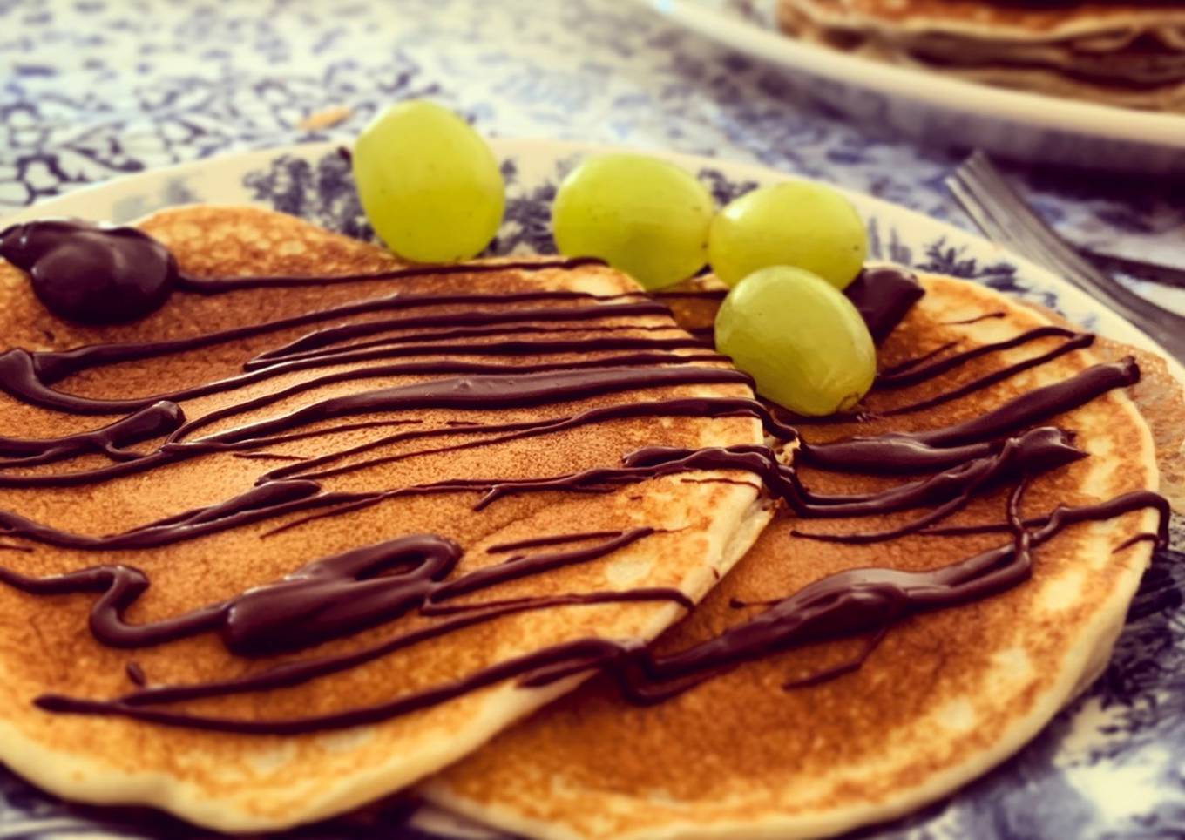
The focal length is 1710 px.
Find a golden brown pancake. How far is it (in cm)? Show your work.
Pixel: (898, 686)
Edge pixels: (525, 834), (1177, 425)
Size in the image = sqrt((1177 - 525)^2 + (834 - 425)^2) = 770 px
True size: about 9.9 cm
Depth = focal length * true size / size in the image = 1710 * 9.9 / 770 = 22.0 cm
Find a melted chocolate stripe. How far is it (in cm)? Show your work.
Pixel: (377, 275)
Edge pixels: (178, 286), (601, 260)
Size in the image = sqrt((601 - 178)^2 + (286 - 260)^2) = 424 px
True size: about 7.0 cm
Depth = focal length * true size / size in the image = 1710 * 7.0 / 424 = 28.2 cm
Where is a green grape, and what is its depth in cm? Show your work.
Pixel: (797, 340)
Edge pixels: (733, 289), (866, 392)
Size in the image = sqrt((866 - 733)^2 + (392 - 289)^2) = 168 px
True size: about 2.6 cm
Depth = focal length * true size / size in the image = 1710 * 2.6 / 168 = 26.5 cm
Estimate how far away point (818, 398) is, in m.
0.259
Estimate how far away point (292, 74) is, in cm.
41.2
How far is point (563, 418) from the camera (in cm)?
25.2
